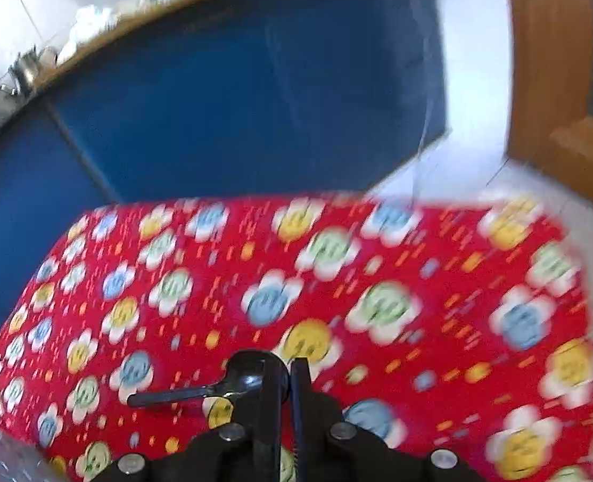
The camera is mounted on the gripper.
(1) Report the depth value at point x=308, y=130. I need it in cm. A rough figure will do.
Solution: 86
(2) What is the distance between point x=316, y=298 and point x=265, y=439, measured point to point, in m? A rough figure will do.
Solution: 0.13
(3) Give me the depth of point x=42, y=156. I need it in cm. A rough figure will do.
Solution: 47
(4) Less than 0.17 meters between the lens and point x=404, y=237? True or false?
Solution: false
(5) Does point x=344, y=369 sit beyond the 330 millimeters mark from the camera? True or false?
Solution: false
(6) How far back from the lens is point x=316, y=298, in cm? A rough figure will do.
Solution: 20
